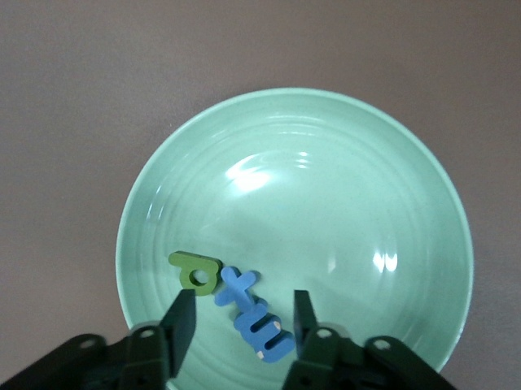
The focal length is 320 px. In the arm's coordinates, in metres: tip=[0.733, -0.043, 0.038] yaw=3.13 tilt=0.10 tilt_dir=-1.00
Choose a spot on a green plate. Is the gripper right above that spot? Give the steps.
Green plate: at (326, 162)
Where the gripper would land: (249, 298)
Error right in the image ~ 0.049 m
Error up in the image ~ 0.084 m
Image right, in the arm's axes = (cos(yaw), sin(yaw)) = (cos(3.13), sin(3.13)) = (-1.000, 0.012)
Image up, in the arm's axes = (-sin(yaw), cos(yaw)) = (-0.012, -1.000)
Move = error right * image right + error up * image up = 0.049 * (-1.000, 0.012) + 0.084 * (-0.012, -1.000) = (-0.050, -0.083) m
Goal = tip + move = (0.733, -0.043) + (-0.050, -0.083) = (0.683, -0.126) m
Distance to move = sqrt((-0.050)**2 + (-0.083)**2) = 0.097 m
Lined up (within 0.02 m)? 0.097 >= 0.02, so no
